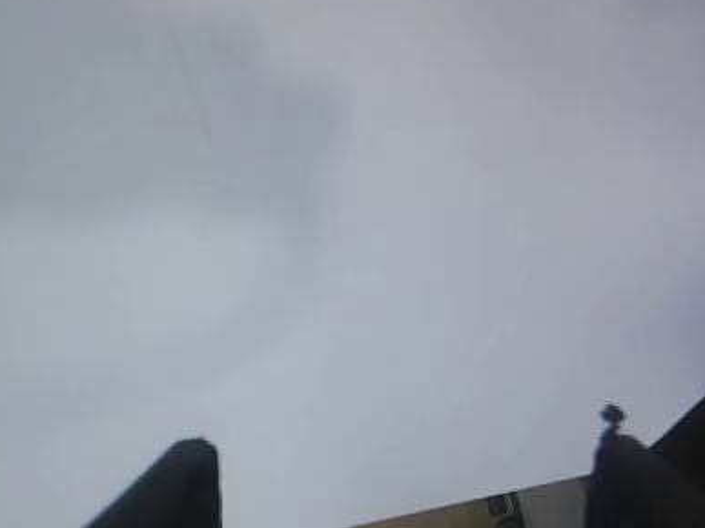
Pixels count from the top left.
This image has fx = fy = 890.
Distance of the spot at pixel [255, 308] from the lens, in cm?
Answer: Approximately 31.6 cm.
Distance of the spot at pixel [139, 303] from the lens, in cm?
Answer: Approximately 31.9 cm.
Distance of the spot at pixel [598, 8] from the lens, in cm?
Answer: Approximately 28.8 cm.
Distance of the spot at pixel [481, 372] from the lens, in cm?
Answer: Approximately 31.3 cm.
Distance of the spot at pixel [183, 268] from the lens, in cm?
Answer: Approximately 31.6 cm.
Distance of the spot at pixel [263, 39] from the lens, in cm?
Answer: Approximately 29.9 cm.
